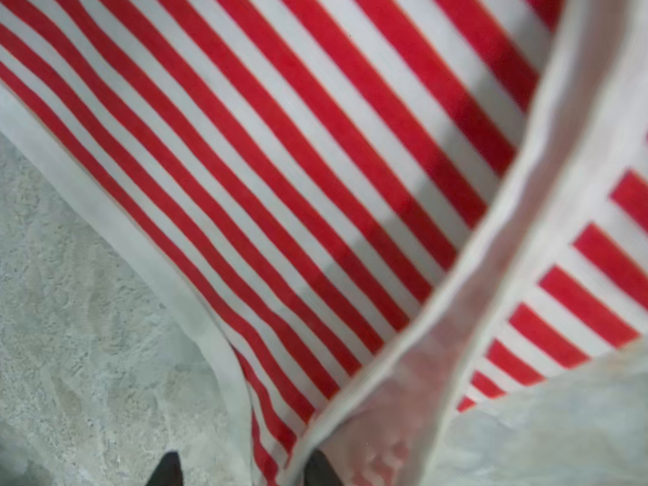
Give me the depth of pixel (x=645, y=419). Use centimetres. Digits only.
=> 10.4
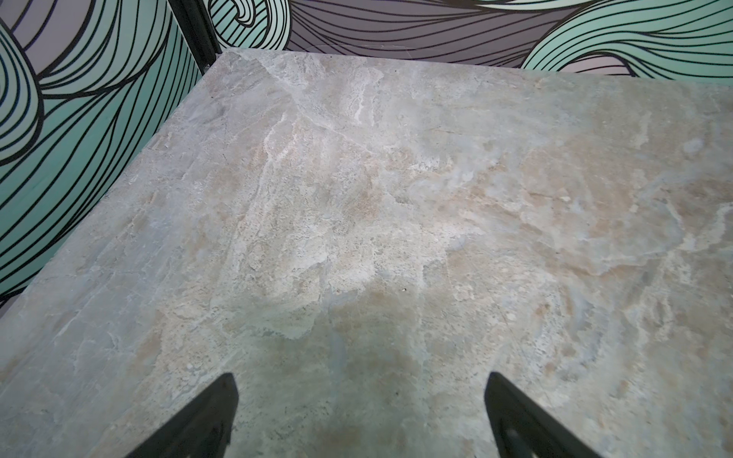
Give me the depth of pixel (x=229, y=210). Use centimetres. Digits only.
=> 20.8
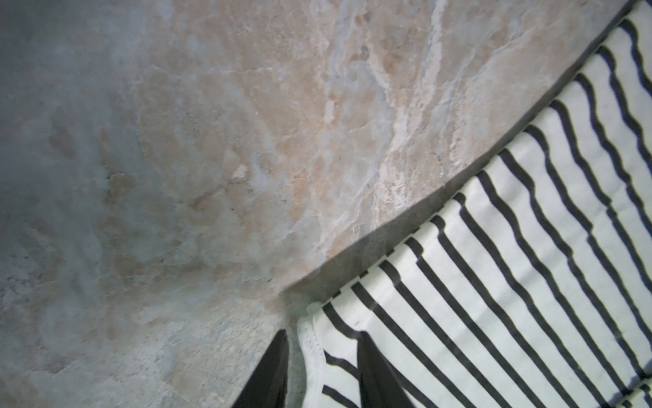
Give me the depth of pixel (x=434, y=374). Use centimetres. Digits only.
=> 15.5
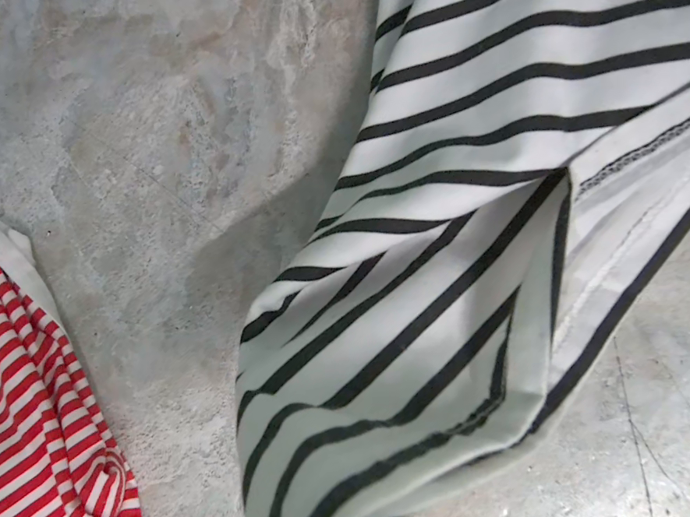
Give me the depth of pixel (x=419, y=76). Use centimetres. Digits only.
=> 23.4
